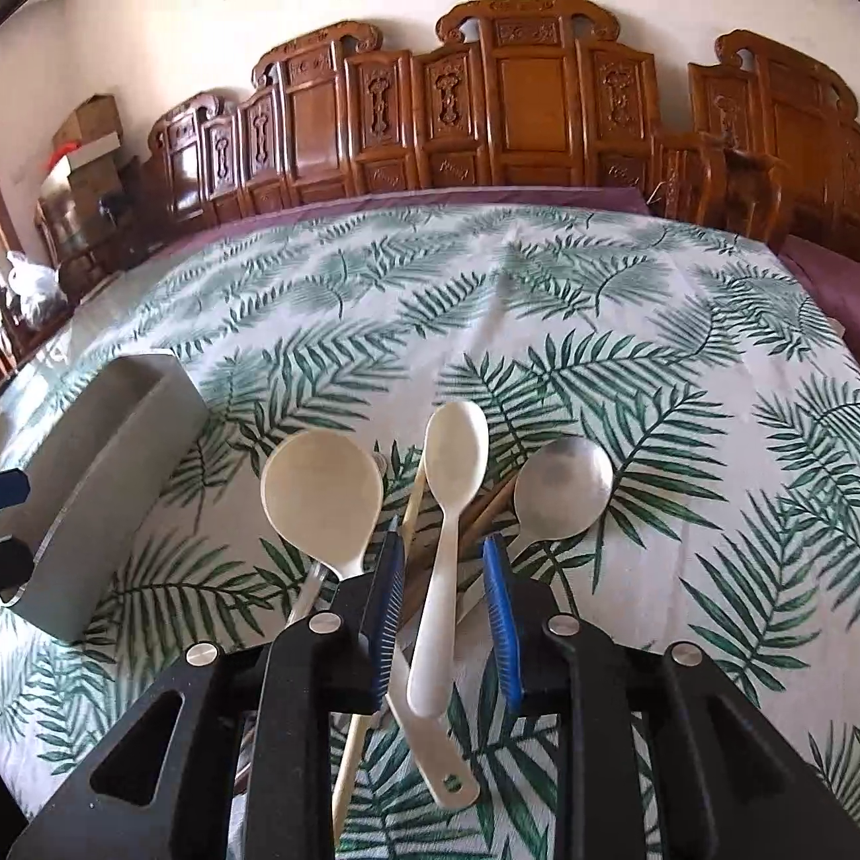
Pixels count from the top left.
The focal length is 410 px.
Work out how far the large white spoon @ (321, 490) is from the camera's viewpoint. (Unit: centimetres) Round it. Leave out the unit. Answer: 17
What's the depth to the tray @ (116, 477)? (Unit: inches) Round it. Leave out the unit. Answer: 7
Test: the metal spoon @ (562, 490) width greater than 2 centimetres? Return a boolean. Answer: true
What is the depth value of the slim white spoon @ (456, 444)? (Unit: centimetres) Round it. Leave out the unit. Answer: 20
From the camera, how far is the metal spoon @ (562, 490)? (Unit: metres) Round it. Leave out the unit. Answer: 0.17
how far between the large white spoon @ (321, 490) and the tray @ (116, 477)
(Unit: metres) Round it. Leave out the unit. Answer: 0.14
